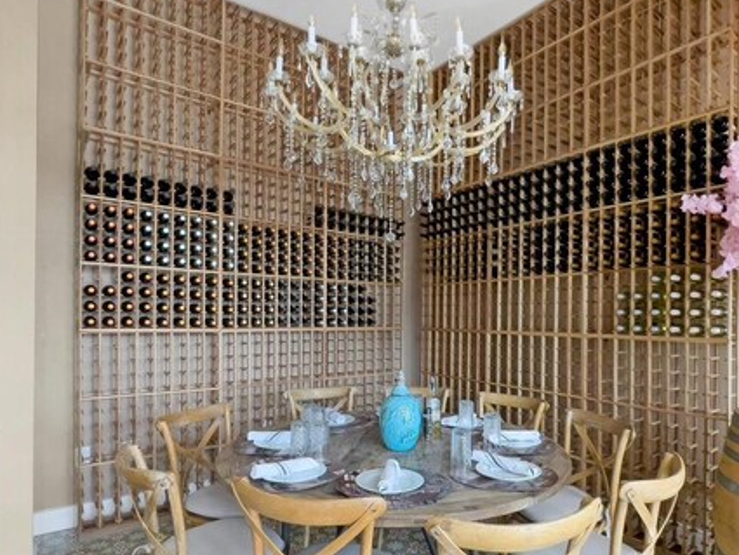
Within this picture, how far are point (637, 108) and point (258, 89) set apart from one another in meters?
2.85

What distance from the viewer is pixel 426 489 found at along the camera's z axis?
66.2 inches

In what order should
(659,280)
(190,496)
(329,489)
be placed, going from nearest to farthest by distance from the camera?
(329,489) < (190,496) < (659,280)

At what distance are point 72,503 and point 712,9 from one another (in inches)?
196

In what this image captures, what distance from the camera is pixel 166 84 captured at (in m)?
3.67

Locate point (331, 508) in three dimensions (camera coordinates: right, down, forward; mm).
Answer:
(-104, 660, 1375)

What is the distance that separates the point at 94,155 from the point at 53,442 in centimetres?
191

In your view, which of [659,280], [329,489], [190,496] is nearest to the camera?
[329,489]

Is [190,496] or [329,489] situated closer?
[329,489]

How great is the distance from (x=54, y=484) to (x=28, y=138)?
2.14 metres

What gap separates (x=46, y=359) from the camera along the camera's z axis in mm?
3316

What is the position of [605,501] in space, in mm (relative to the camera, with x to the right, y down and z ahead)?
(1536, 1456, 3007)

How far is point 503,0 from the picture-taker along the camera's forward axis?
3.80m

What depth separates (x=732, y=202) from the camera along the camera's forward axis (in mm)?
2179

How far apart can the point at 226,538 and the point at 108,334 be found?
2037 mm

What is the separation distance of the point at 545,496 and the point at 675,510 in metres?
1.79

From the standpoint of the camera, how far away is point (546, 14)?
3.78 m

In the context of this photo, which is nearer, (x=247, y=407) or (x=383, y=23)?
(x=383, y=23)

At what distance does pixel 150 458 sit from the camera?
353cm

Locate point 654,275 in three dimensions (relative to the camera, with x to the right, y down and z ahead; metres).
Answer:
(1.77, 0.00, 2.95)

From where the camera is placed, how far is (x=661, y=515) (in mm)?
2888

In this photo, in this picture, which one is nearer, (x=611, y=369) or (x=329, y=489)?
(x=329, y=489)

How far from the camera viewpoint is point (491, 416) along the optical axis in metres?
2.28
